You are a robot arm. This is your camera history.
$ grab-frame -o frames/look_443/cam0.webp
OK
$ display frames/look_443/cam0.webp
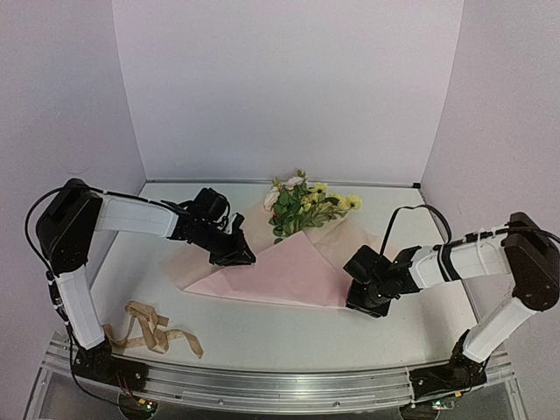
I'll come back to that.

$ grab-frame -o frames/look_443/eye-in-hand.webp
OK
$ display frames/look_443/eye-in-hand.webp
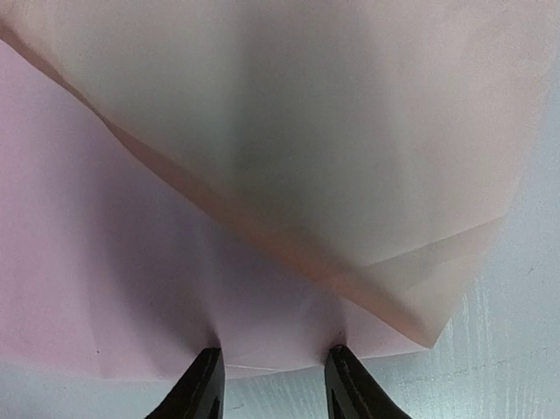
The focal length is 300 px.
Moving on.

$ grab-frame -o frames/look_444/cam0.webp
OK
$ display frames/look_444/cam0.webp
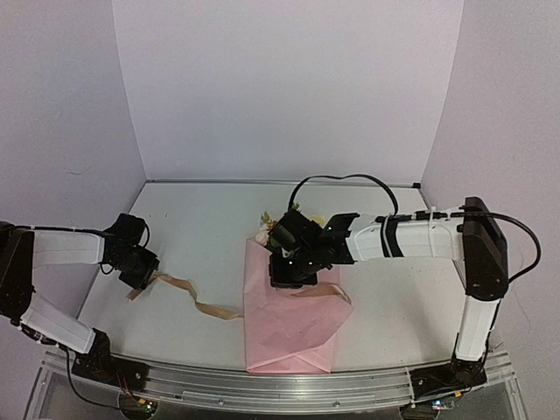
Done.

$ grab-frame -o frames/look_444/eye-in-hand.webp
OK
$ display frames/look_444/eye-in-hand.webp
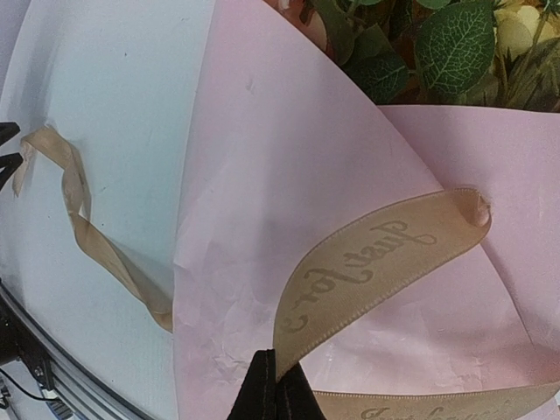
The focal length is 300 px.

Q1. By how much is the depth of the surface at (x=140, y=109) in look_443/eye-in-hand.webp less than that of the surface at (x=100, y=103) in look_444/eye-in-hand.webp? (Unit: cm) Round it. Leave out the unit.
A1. 13

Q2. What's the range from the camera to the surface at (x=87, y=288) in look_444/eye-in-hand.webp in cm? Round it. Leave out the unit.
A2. 25

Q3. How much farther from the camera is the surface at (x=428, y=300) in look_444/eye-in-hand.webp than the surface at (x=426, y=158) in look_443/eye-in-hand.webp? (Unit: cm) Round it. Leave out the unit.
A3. 3

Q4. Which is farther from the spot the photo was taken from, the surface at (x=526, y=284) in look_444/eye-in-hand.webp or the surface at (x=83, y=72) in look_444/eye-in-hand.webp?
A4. surface at (x=83, y=72) in look_444/eye-in-hand.webp

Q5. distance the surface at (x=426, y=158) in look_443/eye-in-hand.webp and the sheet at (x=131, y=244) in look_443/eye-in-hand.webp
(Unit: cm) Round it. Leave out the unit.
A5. 10

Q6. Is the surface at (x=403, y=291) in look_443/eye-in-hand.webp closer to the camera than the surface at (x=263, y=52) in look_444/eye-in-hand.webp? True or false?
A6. true

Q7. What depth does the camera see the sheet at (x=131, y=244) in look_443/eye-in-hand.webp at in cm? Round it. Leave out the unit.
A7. 10

